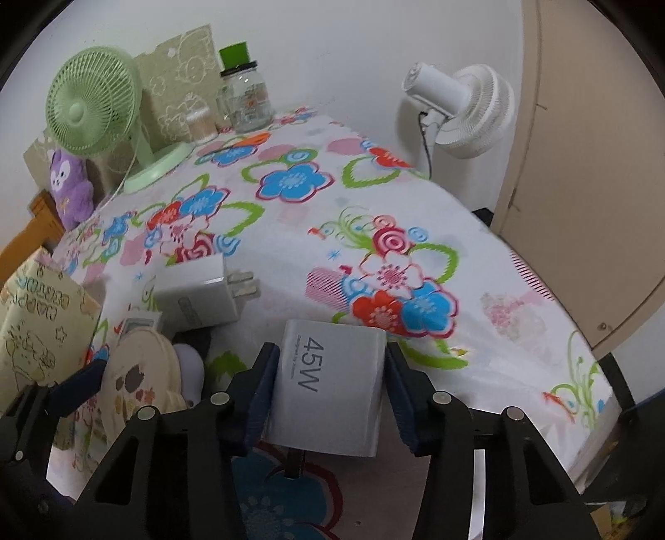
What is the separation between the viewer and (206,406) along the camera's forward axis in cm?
6.9

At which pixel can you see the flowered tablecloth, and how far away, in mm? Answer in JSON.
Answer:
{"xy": [374, 216], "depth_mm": 197}

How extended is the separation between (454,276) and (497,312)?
0.122 ft

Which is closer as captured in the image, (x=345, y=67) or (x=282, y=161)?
(x=282, y=161)

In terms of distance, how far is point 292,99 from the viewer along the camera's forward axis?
496mm

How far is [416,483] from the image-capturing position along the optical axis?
0.283 ft

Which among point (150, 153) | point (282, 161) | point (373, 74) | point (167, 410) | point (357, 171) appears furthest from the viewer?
point (373, 74)

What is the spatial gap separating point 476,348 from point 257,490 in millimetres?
137

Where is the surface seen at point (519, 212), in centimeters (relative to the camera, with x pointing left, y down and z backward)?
(-86.7, -33.1, -90.7)

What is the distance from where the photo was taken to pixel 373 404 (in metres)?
0.098

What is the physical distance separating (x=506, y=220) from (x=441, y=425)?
1.295 m

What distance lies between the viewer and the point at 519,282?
5.57 inches

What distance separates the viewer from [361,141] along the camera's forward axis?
0.300 meters

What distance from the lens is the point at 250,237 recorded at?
0.202m

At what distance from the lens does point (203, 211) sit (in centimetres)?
24.5

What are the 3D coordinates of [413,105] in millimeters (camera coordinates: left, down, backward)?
(-246, -532, -596)

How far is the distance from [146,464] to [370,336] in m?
0.095

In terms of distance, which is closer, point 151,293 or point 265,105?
point 151,293
